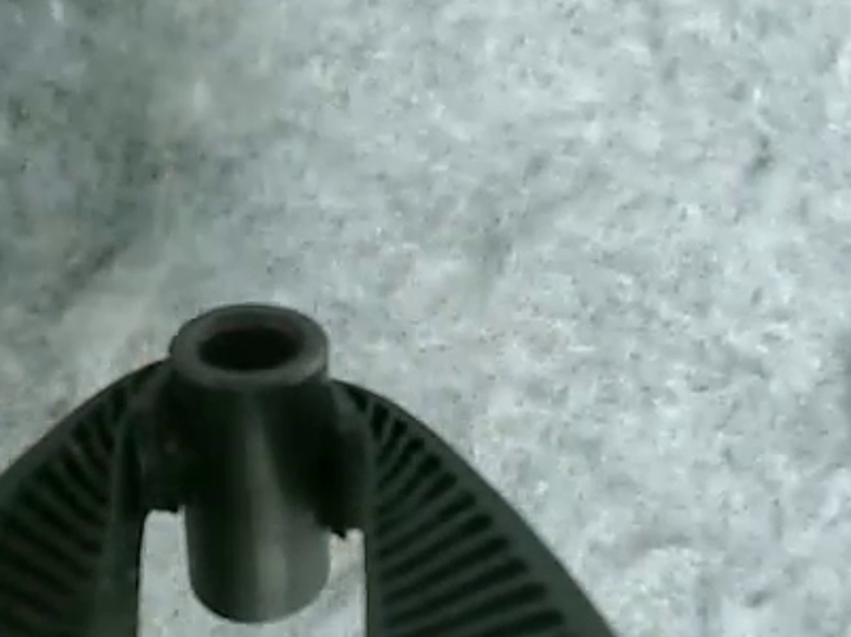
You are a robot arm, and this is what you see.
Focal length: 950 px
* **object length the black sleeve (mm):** 40
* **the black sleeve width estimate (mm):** 24
